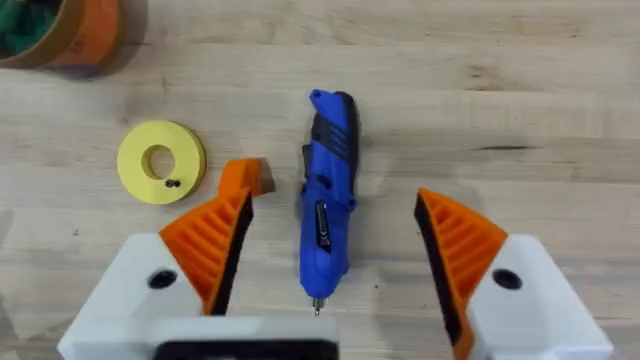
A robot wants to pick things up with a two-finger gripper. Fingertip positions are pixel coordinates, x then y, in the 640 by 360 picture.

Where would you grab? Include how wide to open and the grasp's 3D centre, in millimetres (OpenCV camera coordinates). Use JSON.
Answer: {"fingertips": [[292, 191], [367, 192]], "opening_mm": 77, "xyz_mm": [6, 18, 373]}

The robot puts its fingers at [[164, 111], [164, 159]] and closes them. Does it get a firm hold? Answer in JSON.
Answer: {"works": true}

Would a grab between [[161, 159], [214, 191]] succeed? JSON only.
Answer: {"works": true}

